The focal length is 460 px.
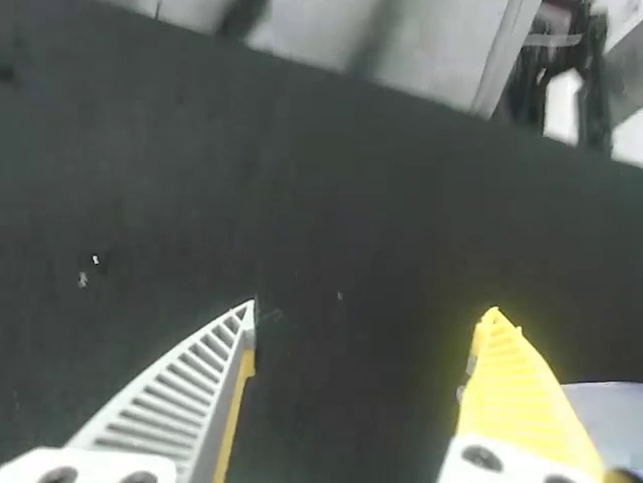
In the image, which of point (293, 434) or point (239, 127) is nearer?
point (293, 434)

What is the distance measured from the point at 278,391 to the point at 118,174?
0.234m

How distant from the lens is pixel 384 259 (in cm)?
40.8

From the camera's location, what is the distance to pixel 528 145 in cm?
47.7

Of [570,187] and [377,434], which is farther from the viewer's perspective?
[570,187]

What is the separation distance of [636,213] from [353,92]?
304 millimetres

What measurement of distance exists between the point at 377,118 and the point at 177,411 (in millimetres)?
417

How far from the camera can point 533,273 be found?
422 millimetres

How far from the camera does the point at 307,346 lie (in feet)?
1.212

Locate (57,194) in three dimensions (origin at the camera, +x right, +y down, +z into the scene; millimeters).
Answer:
(-226, -40, 391)

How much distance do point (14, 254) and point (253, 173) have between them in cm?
20.6

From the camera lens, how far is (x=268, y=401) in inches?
13.76

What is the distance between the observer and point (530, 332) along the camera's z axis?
0.399 meters

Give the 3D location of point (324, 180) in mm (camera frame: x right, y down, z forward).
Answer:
(2, -58, 431)

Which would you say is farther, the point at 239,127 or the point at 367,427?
the point at 239,127

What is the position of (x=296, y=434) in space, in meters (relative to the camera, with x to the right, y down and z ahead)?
(-0.018, 0.143, 0.344)

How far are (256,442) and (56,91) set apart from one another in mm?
362

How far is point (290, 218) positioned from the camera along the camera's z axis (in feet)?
1.350

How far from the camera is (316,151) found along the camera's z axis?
0.442 m

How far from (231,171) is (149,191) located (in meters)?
0.074

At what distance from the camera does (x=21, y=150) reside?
1.316 feet
